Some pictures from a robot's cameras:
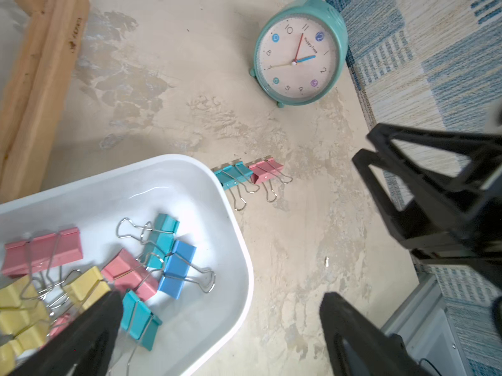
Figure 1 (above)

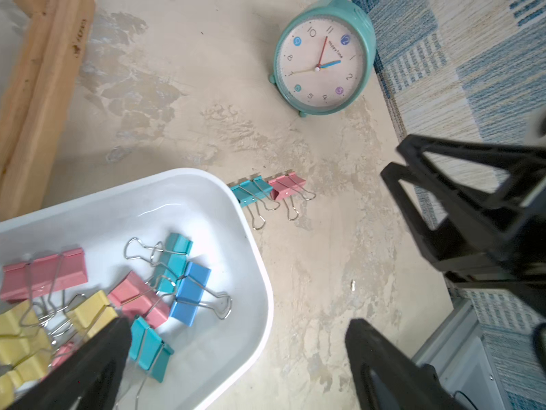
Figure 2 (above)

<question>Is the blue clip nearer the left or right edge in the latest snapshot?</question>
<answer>Left.</answer>
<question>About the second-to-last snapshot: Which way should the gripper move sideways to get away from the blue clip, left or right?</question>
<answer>Right.</answer>
